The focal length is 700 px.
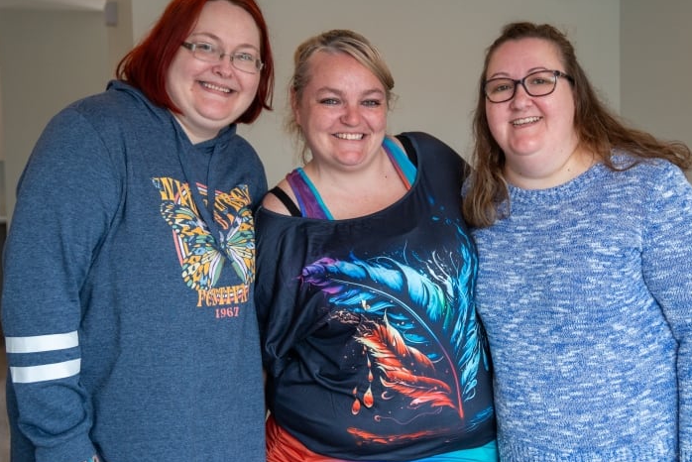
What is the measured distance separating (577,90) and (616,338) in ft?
1.71

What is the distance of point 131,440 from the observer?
1292 mm

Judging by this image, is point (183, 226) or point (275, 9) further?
point (275, 9)

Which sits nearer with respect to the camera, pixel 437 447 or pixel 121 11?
pixel 437 447

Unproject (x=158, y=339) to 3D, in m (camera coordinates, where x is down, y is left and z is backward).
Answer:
(0.20, 0.34, -1.29)

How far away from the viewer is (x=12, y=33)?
20.9 feet

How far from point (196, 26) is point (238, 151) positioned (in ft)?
1.05

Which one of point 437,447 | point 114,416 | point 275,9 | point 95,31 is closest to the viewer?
point 114,416

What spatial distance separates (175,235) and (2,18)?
6058mm

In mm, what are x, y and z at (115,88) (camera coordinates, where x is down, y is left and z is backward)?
(-287, 465, -1424)

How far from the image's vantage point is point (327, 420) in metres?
1.51

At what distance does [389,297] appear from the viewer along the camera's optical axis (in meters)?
1.50

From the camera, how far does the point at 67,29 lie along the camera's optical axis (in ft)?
21.3

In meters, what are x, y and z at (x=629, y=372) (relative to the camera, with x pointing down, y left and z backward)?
(0.27, -0.54, -1.33)

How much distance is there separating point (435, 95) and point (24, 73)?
4.14m

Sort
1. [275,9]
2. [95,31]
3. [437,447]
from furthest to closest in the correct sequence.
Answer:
[95,31], [275,9], [437,447]

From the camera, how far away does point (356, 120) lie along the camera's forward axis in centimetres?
165

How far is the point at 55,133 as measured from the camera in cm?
124

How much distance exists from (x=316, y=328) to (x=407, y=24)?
2.77 metres

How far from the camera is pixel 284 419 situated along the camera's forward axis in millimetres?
1595

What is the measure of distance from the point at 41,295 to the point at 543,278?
922mm

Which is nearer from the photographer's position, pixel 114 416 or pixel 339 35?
pixel 114 416

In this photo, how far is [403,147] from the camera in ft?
5.90
